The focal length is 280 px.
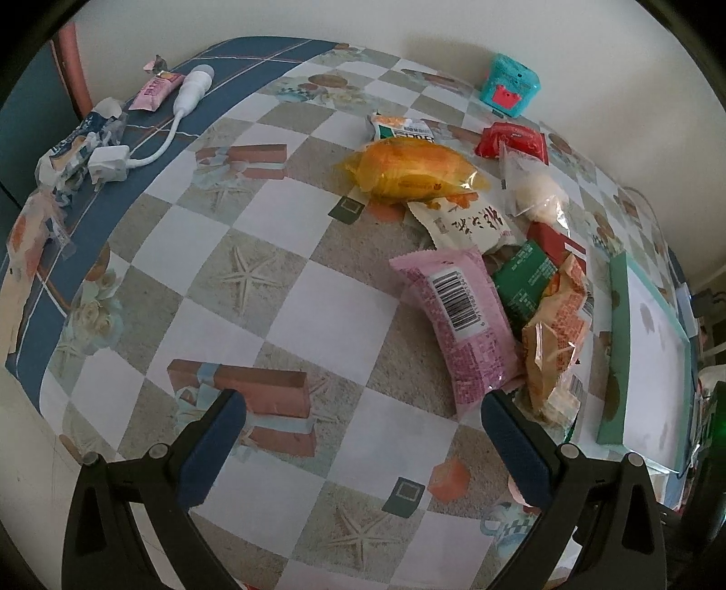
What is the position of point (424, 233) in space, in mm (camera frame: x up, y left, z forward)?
(61, -48, 207)

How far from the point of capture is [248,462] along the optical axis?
137 mm

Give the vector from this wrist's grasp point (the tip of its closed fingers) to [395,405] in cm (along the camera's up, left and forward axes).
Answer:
(-2.2, -2.0, 3.1)

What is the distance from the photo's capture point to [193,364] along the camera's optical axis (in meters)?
0.15

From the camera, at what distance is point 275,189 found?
200 mm

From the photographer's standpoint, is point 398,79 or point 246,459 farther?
point 398,79

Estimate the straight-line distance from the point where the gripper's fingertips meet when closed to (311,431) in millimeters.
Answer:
49

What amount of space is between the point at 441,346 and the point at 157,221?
0.776 ft

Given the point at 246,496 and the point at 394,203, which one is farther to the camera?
the point at 394,203

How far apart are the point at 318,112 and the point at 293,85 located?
0.09 metres

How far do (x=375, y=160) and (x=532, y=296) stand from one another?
146 millimetres

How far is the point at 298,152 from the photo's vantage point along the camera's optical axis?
0.713 ft

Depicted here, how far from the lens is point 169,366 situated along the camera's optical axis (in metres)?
0.15

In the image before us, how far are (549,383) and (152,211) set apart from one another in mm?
320

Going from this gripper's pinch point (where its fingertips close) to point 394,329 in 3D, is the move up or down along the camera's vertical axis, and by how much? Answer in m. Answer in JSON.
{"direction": "up", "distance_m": 0.024}

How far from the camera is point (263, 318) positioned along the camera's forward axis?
167mm

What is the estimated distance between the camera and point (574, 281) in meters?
0.15

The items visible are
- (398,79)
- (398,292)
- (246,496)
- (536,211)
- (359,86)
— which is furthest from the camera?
(398,79)

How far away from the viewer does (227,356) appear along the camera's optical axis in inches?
6.13

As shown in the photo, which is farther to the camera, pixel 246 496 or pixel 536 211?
pixel 536 211

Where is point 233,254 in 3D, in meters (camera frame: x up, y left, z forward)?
(0.040, 0.090, 0.177)

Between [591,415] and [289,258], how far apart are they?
295 millimetres

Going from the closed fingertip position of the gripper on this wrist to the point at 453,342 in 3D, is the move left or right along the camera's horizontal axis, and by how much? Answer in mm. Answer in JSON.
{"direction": "right", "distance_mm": 52}

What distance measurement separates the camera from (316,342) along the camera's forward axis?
0.549ft

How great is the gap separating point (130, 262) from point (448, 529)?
0.30 meters

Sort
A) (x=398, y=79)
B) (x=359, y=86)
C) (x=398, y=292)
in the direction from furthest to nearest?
(x=398, y=79) → (x=359, y=86) → (x=398, y=292)

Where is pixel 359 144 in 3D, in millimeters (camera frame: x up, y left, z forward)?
(159, 3, 231)
